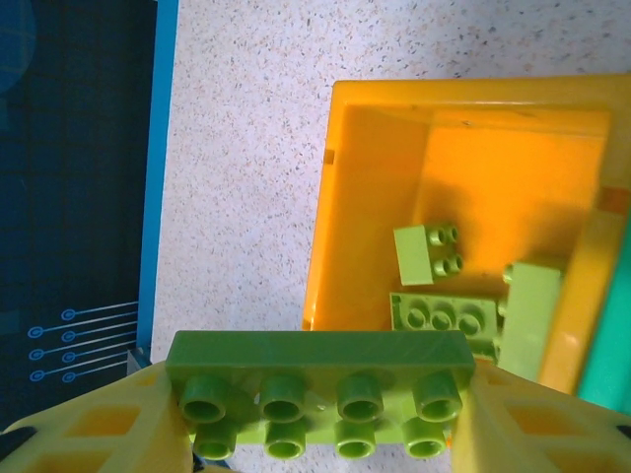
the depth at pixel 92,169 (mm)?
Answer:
503
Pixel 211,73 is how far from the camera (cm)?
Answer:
38.9
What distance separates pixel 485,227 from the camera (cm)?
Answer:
21.0
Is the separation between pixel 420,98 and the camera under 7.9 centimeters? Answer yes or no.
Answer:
No
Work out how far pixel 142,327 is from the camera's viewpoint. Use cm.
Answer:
61.5
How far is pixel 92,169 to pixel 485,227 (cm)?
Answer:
49.3
